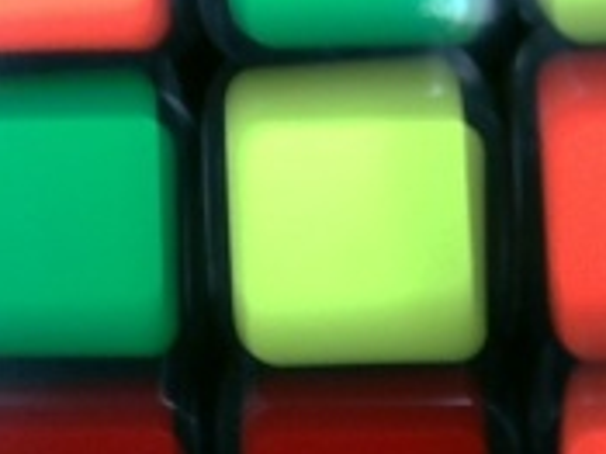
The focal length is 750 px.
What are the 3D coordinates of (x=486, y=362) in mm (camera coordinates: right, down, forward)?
(16, 12, 66)

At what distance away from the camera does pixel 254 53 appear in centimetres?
6.2

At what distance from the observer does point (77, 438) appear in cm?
6.6

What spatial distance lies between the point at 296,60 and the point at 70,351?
0.104 ft

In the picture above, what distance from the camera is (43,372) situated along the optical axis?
0.065m

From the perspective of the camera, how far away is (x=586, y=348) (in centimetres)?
6.3

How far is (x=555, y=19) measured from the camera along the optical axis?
0.061 m

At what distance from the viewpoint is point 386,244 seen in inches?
2.49

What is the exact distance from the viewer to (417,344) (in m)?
0.065

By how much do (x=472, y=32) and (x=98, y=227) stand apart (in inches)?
1.37

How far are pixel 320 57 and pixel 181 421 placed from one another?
0.110 ft

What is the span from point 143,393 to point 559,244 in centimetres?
3.7

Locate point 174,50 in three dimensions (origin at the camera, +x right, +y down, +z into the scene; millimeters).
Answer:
(-11, -15, 63)

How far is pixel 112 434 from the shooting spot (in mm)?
66

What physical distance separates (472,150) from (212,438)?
34 mm

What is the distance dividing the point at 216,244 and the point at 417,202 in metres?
0.017

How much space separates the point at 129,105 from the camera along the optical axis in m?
0.062

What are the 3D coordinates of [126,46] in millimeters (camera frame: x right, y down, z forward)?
(-15, -15, 62)
